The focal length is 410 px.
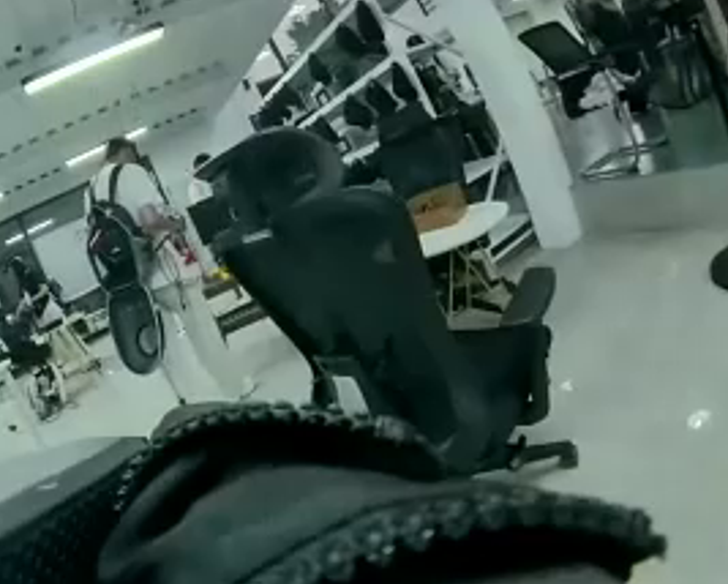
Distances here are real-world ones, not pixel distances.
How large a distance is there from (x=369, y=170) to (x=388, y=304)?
2.523 metres

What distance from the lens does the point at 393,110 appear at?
2.702 m

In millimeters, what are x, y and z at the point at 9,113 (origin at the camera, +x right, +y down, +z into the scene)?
(-3274, -1753, 2704)

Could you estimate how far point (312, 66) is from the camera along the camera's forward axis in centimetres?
288.4

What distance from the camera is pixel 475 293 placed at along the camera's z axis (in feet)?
8.075

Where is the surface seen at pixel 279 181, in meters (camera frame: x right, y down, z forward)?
(-0.142, -0.197, 0.725)

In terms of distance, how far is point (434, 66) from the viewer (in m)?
2.436

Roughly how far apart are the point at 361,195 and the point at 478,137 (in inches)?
102.08

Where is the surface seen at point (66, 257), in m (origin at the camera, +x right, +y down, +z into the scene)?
(-3.708, -0.363, 4.312)

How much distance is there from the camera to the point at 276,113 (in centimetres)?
365.0

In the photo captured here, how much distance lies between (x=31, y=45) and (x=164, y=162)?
332.4cm

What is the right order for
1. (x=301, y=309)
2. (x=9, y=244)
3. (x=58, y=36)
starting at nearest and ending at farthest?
1. (x=301, y=309)
2. (x=58, y=36)
3. (x=9, y=244)

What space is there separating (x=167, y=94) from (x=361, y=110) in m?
2.955

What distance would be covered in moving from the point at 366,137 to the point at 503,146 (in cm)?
103.2

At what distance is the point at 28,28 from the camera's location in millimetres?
1868

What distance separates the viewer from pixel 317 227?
73.7 cm

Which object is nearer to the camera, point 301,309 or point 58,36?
point 301,309

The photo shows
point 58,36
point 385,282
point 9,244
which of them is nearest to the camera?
point 385,282

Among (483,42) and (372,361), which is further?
(483,42)

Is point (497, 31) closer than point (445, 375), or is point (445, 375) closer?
point (445, 375)

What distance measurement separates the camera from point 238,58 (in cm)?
470.2

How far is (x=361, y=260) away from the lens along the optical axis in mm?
754

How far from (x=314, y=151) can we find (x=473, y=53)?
235.9 centimetres
